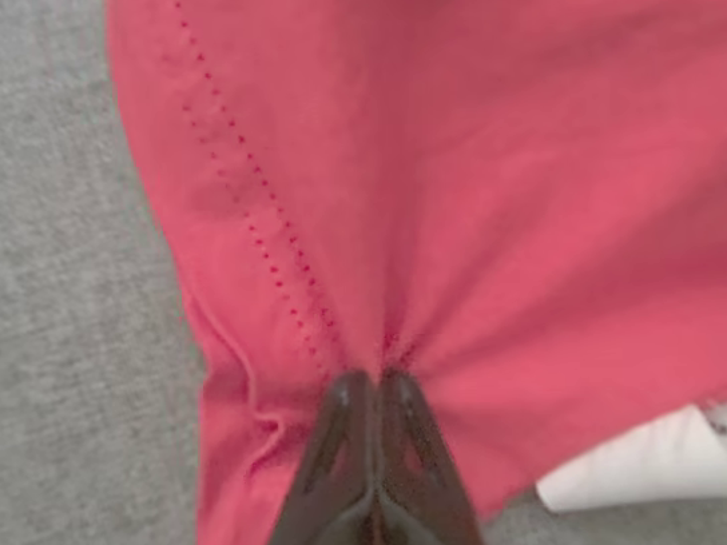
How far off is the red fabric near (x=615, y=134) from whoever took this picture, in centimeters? About 10.3 cm.
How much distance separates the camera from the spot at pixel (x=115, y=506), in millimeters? About 89 mm.
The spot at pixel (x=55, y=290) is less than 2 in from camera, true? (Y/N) N.
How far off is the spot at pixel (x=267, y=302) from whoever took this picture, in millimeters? About 95 mm.
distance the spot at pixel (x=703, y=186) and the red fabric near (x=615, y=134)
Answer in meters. About 0.015 m.
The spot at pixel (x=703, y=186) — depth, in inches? About 3.9 in.
